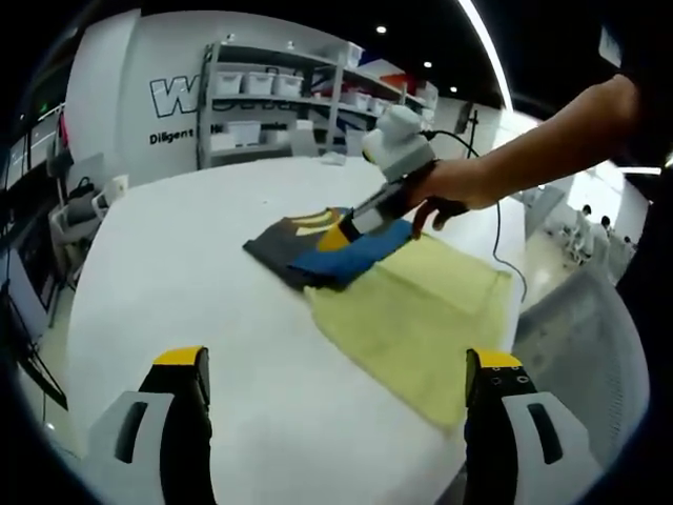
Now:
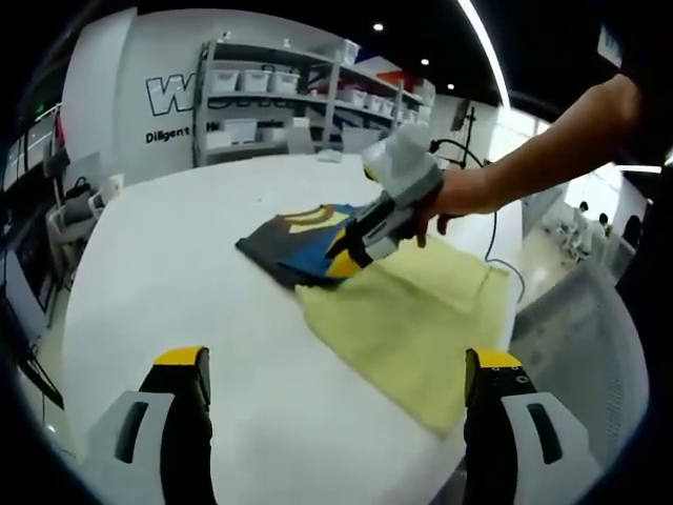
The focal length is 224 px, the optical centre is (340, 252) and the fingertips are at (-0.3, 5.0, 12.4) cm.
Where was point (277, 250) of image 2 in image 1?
[284, 252]
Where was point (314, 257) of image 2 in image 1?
[321, 258]
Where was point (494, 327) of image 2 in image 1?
[497, 329]
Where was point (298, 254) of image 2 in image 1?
[305, 255]
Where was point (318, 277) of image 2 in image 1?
[324, 277]
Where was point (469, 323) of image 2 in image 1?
[472, 324]
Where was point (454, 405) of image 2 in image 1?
[458, 403]
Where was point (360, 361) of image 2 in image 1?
[366, 361]
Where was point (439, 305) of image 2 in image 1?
[443, 306]
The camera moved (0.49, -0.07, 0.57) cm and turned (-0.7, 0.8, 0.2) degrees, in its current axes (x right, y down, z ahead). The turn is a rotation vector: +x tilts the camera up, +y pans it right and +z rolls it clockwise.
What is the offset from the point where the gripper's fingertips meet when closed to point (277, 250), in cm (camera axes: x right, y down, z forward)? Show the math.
Same point in image 1: (284, 252)
Lens distortion: small
With the camera's turn undone = (284, 252) rotated by (0.7, -0.8, -0.2) degrees = (281, 249)
Shift in x = 281 - 277 = 4 px, too small to triangulate
Depth by eye ≈ 33.4 cm
Right of the camera ≈ -9.8 cm
Down from the camera ≈ -0.2 cm
From the fingertips = (right, down, depth) - fingertips = (-9.8, -0.2, 33.4) - (-0.3, 5.0, 12.4) = (-9.5, -5.2, 21.0) cm
Between the fingers? no
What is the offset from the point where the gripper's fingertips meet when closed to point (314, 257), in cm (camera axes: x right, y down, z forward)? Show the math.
Same point in image 1: (321, 258)
Lens distortion: small
With the camera's turn undone = (321, 258) rotated by (0.7, -0.8, -0.2) degrees = (318, 255)
Shift in x = 318 - 314 = 4 px, too small to triangulate
Depth by eye ≈ 32.9 cm
Right of the camera = (x - centre x) * depth / focal length = (314 - 340) * 32.9 / 224 = -3.8 cm
Down from the camera = (y - centre y) * depth / focal length = (257 - 252) * 32.9 / 224 = 0.7 cm
From the fingertips = (right, down, depth) - fingertips = (-3.8, 0.7, 32.9) - (-0.3, 5.0, 12.4) = (-3.5, -4.3, 20.5) cm
Between the fingers? no
